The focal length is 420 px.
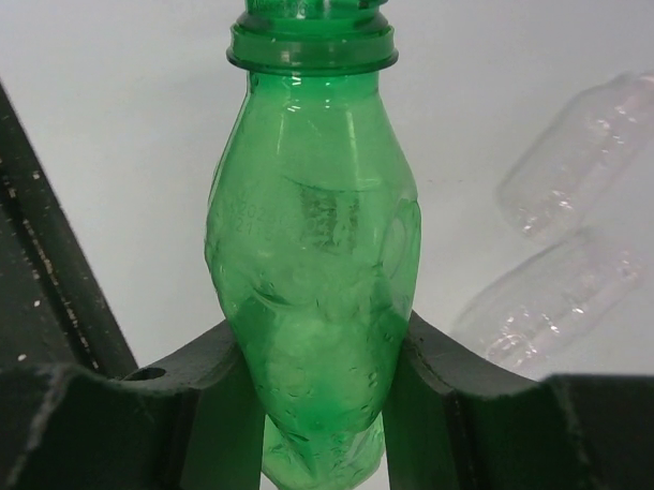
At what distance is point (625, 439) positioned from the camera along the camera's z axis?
0.031m

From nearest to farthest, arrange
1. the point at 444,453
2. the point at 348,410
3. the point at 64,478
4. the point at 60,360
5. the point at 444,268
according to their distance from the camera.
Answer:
the point at 64,478 < the point at 444,453 < the point at 348,410 < the point at 60,360 < the point at 444,268

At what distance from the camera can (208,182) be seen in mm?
330

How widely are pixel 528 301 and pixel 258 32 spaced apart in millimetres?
387

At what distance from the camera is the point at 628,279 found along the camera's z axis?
0.428 meters

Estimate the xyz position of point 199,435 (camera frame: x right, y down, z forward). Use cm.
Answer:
(-1.8, 2.8, 6.0)

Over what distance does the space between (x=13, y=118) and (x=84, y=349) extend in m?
0.175

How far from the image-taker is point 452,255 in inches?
14.93

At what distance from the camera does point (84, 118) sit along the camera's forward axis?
0.310 m

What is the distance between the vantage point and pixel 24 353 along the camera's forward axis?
0.949 feet

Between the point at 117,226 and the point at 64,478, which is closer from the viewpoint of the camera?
the point at 64,478

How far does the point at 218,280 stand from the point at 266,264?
14 mm

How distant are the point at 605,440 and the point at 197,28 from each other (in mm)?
378

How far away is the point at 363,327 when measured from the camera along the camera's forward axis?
3.62 inches

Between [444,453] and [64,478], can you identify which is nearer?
[64,478]

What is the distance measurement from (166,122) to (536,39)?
36.5 cm

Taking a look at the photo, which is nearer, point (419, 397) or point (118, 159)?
point (419, 397)

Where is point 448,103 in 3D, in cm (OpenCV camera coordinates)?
(11.3, -13.1, 38.7)

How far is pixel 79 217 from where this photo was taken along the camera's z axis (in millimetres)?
306

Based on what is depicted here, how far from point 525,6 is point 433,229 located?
0.822 feet

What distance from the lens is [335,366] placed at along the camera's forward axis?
9.3 cm

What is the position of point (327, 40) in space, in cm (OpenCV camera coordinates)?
(0.0, -3.6, 7.4)

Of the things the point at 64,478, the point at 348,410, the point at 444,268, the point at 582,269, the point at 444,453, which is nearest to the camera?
the point at 64,478
